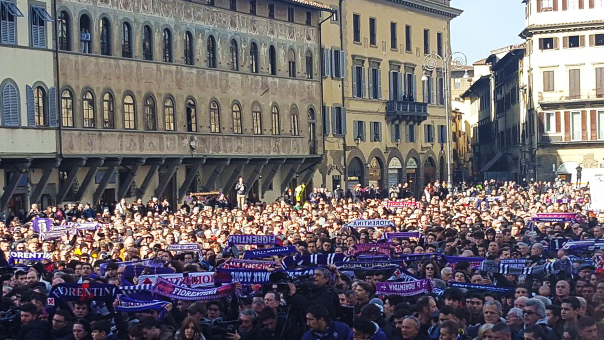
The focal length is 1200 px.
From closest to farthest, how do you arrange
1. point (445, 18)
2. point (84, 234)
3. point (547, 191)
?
point (84, 234)
point (547, 191)
point (445, 18)

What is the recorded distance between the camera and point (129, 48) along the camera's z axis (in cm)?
4601

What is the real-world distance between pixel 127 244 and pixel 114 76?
22.8m

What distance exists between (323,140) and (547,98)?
24.2m

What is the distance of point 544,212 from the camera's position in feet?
98.3

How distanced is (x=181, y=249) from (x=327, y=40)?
39.0 meters

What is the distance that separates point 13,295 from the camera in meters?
15.4

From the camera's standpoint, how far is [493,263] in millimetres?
16997

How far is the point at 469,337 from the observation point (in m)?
11.3

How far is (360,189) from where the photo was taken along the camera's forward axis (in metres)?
57.5

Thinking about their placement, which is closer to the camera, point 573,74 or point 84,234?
point 84,234

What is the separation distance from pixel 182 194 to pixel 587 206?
16.7 m

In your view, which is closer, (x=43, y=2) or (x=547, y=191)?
(x=43, y=2)

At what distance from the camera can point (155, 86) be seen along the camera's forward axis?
47.1m

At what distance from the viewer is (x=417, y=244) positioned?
74.9ft

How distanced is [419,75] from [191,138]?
2402 centimetres

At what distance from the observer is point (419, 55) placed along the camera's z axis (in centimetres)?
6912

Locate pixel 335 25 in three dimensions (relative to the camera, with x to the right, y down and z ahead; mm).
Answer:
(1658, -7232, 60191)

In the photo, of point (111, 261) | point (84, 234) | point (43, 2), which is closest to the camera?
point (111, 261)

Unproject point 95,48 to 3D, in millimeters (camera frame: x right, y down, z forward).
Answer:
(-7554, -4432, 44133)

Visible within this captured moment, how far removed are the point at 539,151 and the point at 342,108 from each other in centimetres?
2162

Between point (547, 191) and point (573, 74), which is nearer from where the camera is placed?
point (547, 191)

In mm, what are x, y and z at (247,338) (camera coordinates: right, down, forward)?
(-556, 1707, 12179)
